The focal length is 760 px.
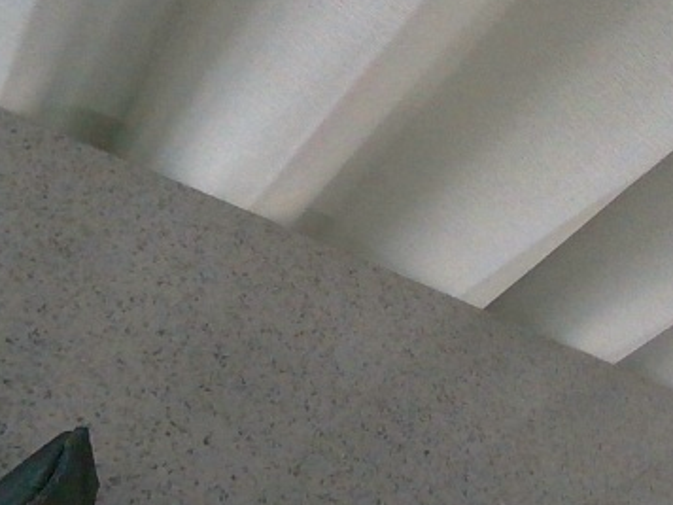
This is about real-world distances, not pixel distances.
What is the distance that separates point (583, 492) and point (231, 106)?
0.297 meters

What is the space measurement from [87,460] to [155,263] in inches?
10.25

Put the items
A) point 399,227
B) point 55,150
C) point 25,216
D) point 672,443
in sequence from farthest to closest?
point 672,443 > point 399,227 > point 55,150 > point 25,216

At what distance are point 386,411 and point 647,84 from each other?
0.207 m

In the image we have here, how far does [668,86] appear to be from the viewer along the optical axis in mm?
374

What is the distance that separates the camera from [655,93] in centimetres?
37.8

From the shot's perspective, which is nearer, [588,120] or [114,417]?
[114,417]

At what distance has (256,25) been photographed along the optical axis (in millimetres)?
355

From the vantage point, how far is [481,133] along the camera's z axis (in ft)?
1.390

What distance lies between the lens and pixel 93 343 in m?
0.302

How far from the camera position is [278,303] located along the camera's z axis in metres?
0.384

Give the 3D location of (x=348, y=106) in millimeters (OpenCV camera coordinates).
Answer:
(6, -70, 372)

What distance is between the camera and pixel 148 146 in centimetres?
41.5

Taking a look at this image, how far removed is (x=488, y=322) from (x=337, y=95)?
20.7 centimetres

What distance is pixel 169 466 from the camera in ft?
0.938

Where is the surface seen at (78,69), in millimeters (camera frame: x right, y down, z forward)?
(-126, -89, 371)

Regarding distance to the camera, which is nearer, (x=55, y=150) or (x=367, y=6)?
(x=367, y=6)

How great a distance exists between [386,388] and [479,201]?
4.96 inches

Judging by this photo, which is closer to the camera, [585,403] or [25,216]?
[25,216]

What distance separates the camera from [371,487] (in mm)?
341

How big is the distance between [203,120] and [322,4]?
0.303ft

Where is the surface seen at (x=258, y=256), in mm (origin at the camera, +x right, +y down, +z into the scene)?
(-41, 2, 399)

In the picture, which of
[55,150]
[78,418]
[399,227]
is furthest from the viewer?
[399,227]
